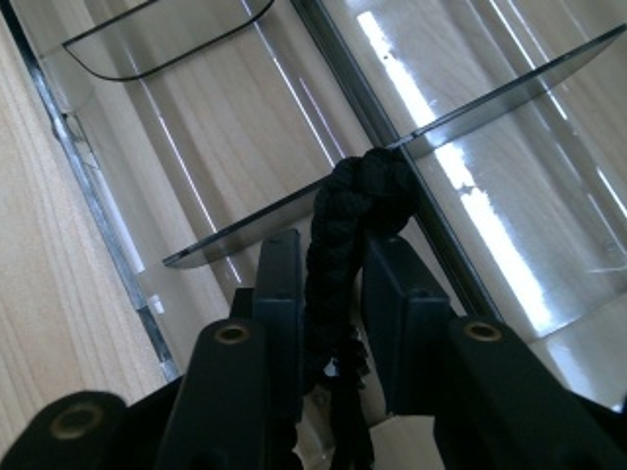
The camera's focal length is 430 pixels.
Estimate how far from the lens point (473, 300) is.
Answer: around 4.7 inches
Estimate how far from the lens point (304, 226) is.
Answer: around 4.8 inches
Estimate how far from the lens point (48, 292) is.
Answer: around 4.7 inches
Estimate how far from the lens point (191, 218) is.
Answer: around 4.8 inches
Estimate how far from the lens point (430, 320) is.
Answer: around 2.8 inches
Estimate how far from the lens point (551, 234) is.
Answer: around 4.8 inches
